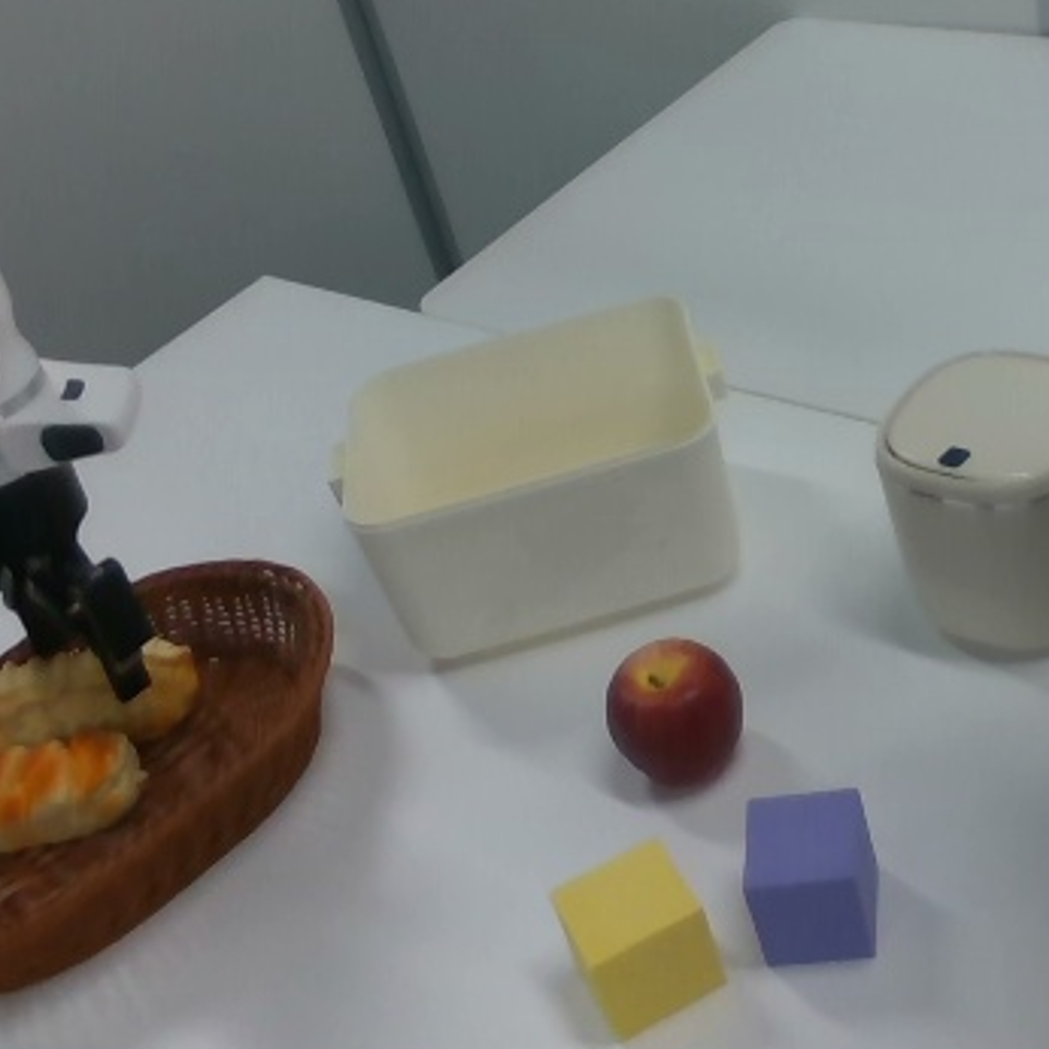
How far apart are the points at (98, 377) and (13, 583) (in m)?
0.152
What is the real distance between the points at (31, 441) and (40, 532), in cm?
6.6
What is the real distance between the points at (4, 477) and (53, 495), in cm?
3.9
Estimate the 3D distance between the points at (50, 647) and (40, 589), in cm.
10.6
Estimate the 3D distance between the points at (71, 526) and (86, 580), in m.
0.038
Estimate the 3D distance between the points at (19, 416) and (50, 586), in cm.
12.7
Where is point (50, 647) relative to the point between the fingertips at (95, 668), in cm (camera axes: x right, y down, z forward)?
-3.7, -1.0, 2.2
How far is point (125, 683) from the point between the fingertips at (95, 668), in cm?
5.5
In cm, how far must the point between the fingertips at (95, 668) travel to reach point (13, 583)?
8.2
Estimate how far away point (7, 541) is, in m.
1.075
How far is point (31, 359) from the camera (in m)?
1.063
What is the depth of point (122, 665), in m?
1.123
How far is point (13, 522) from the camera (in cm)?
107.0
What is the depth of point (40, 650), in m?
1.191
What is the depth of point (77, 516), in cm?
110.2
